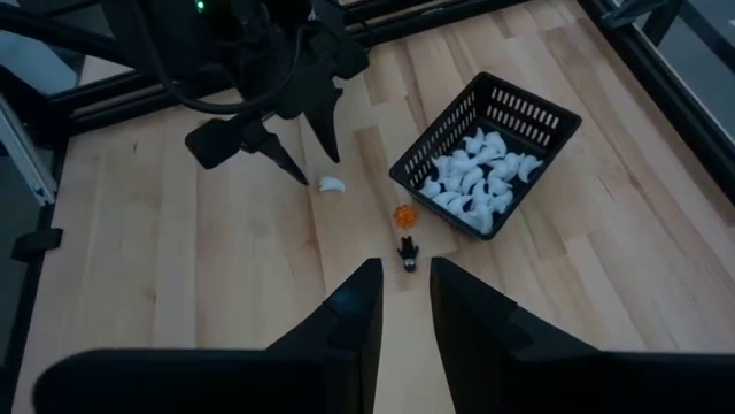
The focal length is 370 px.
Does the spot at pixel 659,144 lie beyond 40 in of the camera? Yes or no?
no
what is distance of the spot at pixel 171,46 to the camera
About 23.8 cm.
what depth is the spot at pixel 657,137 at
Looks like 38.3 cm.
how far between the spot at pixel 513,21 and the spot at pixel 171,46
About 42.4 cm, straight-line.
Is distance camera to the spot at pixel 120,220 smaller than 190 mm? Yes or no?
no
